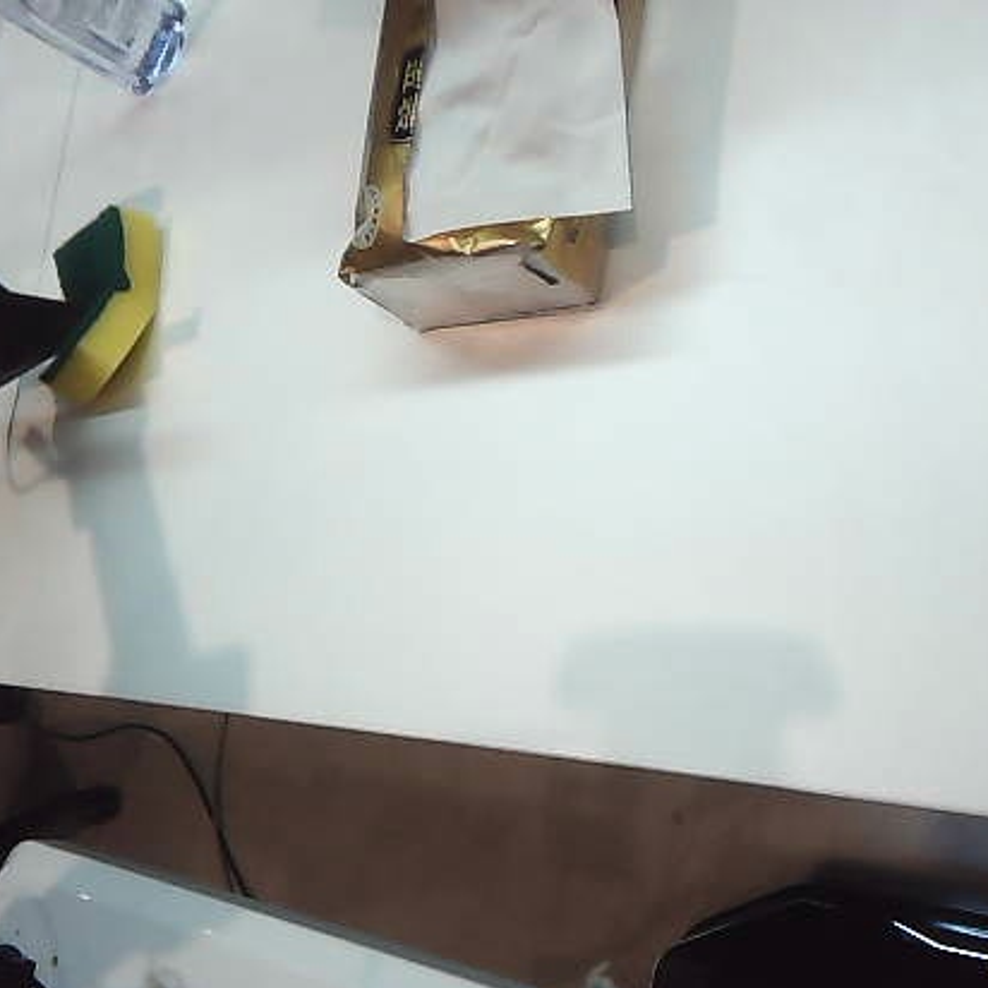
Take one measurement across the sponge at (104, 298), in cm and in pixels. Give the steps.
Physical size: about 10.9 cm
Endpoints: (93, 398), (115, 208)
Apparent size = sqrt((115 - 93)^2 + (398 - 208)^2) = 191 px
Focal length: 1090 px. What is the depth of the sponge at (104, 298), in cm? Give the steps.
Distance = focal length * physical size / apparent size = 1090 * 10.9 / 191 = 62.2 cm
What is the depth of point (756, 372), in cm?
38.1
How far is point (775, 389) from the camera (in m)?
0.375
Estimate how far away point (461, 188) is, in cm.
40.5
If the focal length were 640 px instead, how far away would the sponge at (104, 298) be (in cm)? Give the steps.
Distance = focal length * physical size / apparent size = 640 * 10.9 / 191 = 36.5 cm
